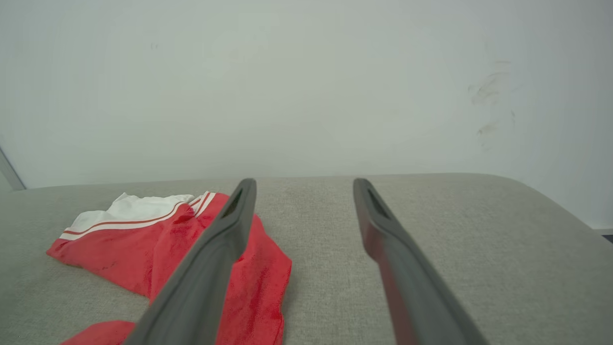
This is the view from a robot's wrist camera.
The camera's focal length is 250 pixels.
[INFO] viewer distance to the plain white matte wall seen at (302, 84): 54.3 centimetres
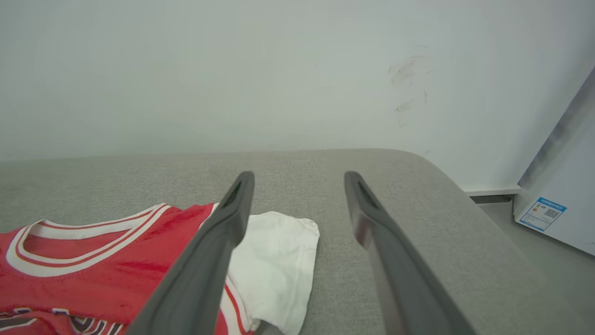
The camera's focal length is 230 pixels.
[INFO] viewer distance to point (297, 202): 30.1 centimetres
